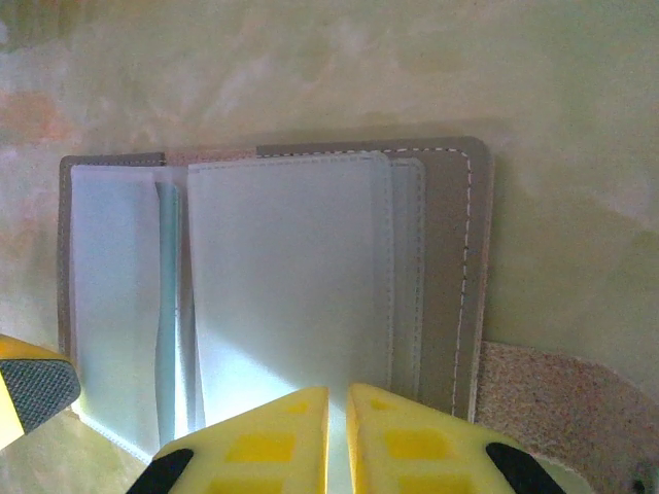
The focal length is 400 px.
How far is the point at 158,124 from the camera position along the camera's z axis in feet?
0.442

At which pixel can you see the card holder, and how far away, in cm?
(458, 268), 8.2 cm

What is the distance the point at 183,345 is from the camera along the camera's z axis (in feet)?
0.378

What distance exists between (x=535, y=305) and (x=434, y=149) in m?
0.037

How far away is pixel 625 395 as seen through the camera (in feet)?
0.231

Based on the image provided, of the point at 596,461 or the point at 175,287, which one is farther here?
the point at 175,287

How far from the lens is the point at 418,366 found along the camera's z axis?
0.085 metres

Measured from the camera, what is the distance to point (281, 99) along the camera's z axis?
0.354 ft

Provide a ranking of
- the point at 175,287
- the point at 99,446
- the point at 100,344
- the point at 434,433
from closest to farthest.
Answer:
the point at 434,433
the point at 175,287
the point at 100,344
the point at 99,446

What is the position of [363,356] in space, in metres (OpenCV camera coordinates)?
(0.007, 0.024, 0.089)

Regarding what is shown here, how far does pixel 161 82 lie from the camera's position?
0.133 meters

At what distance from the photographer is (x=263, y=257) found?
99 mm

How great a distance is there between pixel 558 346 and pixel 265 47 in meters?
0.102

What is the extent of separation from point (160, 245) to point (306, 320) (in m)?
0.052

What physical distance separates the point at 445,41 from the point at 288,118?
1.69 inches

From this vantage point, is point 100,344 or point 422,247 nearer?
point 422,247

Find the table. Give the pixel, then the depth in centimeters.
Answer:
(309, 72), 10.3 centimeters

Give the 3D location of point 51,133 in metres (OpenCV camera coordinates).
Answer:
(-0.121, -0.050, 0.171)

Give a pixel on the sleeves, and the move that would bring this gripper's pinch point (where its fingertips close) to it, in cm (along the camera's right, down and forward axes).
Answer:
(288, 268), offset (-1.2, -3.2, 0.3)

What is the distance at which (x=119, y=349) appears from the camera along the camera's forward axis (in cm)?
13.0
